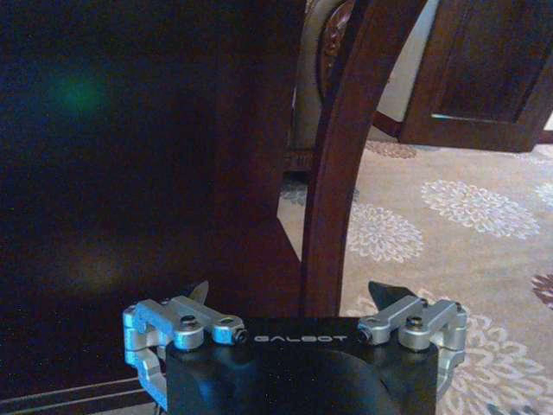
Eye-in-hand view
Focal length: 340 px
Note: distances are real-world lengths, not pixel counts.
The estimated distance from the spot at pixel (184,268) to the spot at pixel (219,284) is 0.086 metres.
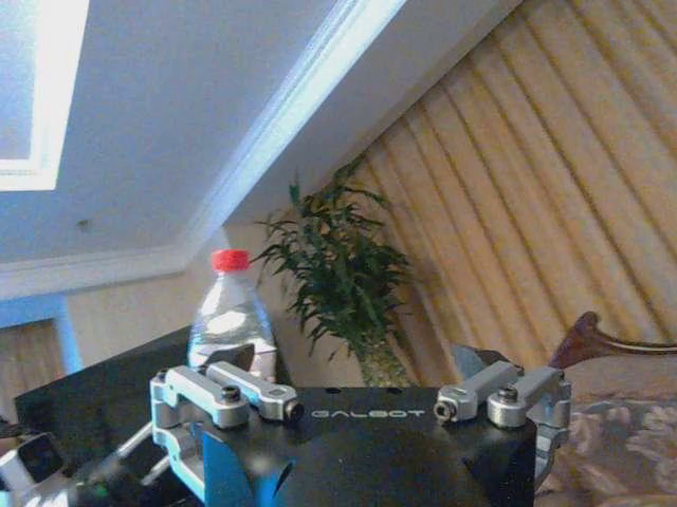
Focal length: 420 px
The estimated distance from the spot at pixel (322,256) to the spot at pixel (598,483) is 1.479 metres.
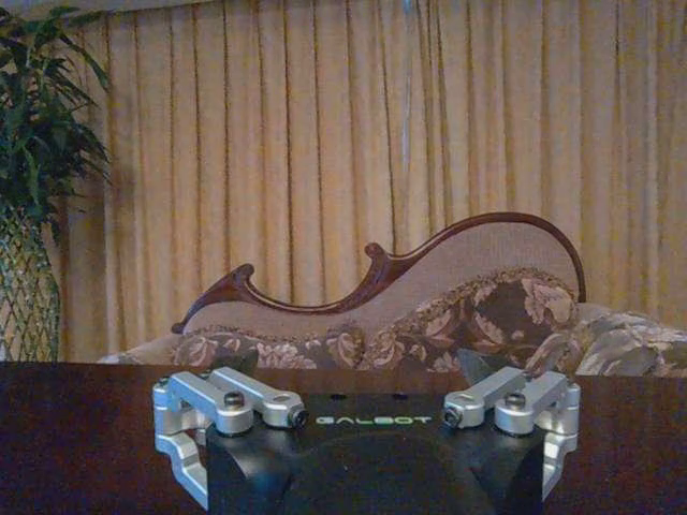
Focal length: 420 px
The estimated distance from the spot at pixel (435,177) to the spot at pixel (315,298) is 0.912 metres.
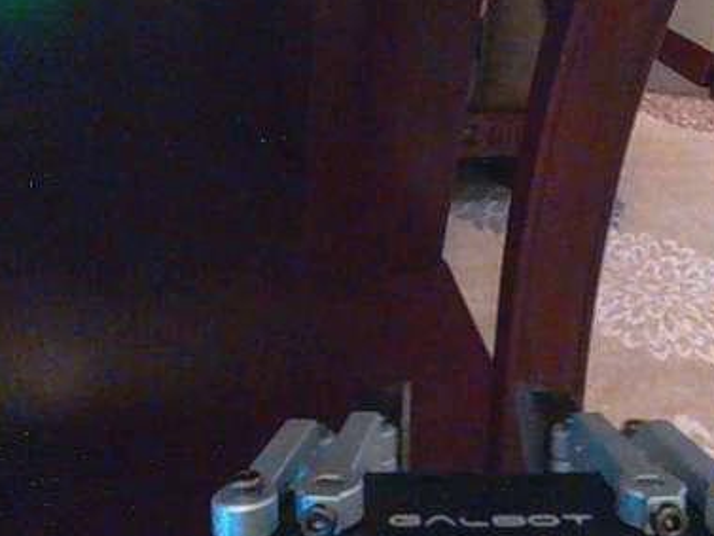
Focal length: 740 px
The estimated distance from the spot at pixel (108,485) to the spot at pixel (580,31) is 0.515 metres.
